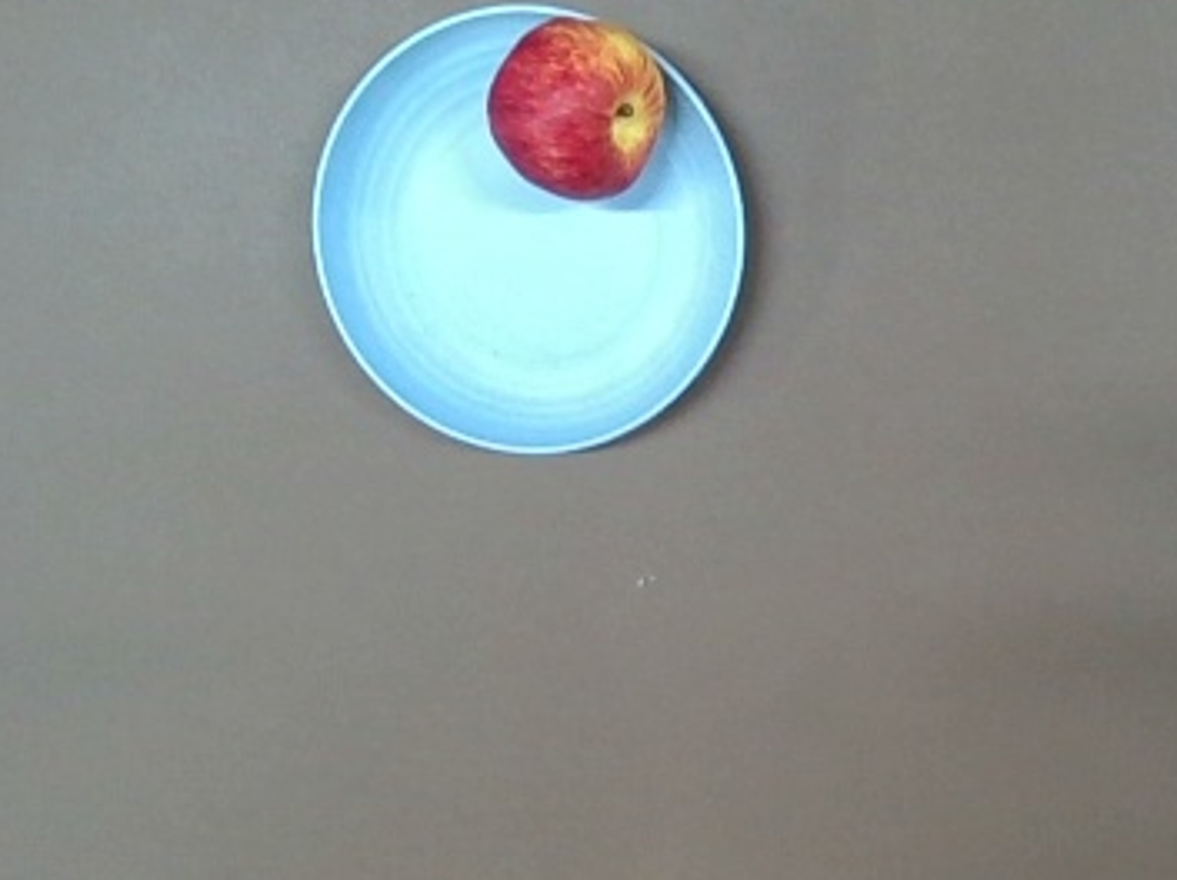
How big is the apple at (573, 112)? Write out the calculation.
Physical size: about 7.3 cm
Edge pixels: (545, 189), (607, 23)
Apparent size = sqrt((607 - 545)^2 + (189 - 23)^2) = 177 px
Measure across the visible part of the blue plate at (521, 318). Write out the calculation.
Physical size: about 19.6 cm
Edge pixels: (315, 230), (741, 230)
Apparent size = 741 - 315 = 426 px
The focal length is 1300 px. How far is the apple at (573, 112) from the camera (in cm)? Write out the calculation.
Distance from the camera = focal length * physical size / apparent size = 1300 * 7.3 / 177 = 53.6 cm
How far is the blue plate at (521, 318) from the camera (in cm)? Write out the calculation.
Distance from the camera = focal length * physical size / apparent size = 1300 * 19.6 / 426 = 59.8 cm
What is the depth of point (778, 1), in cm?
58.2
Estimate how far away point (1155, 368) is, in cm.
60.8
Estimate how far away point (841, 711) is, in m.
0.653
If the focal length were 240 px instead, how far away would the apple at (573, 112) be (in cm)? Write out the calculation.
Distance from the camera = focal length * physical size / apparent size = 240 * 7.3 / 177 = 9.9 cm
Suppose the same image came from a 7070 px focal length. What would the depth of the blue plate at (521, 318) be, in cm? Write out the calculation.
Distance from the camera = focal length * physical size / apparent size = 7070 * 19.6 / 426 = 325.3 cm
